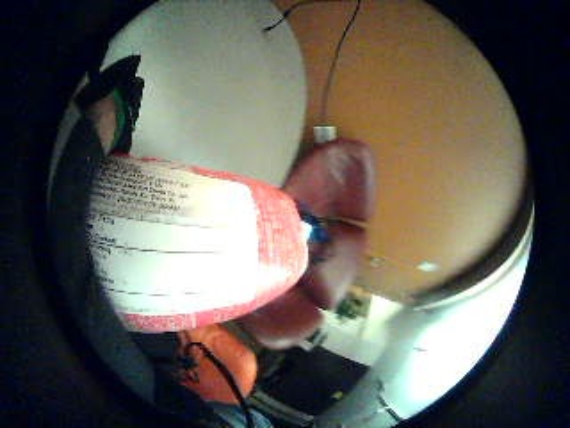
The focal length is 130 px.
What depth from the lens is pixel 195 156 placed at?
22.8cm

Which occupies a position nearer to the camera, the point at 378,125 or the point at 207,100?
the point at 207,100

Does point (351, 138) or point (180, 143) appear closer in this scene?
point (180, 143)

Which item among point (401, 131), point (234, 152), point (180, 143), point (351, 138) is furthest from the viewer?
point (351, 138)

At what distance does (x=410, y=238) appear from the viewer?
2.110 ft

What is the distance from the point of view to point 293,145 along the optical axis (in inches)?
17.71

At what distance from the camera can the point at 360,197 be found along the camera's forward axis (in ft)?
2.220

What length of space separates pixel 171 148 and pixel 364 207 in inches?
33.36

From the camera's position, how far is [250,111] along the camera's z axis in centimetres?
29.1

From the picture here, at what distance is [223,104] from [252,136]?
0.110 meters

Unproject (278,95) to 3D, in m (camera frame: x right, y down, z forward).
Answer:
(-0.032, -0.339, 0.336)

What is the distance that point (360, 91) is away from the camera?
435mm

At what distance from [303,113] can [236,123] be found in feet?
0.953

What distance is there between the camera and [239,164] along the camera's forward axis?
1.041 ft

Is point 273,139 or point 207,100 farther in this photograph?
point 273,139

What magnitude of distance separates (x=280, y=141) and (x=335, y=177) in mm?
351

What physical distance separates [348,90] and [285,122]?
39.7cm

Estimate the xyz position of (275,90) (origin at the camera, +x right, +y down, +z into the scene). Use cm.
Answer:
(-4.2, -34.6, 31.9)

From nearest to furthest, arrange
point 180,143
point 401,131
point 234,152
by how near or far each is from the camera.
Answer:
1. point 180,143
2. point 234,152
3. point 401,131

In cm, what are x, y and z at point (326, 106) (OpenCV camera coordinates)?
(19.6, -52.4, 58.6)

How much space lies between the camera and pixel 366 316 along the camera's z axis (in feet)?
5.942

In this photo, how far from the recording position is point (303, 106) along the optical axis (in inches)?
16.97

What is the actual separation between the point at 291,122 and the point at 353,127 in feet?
1.237
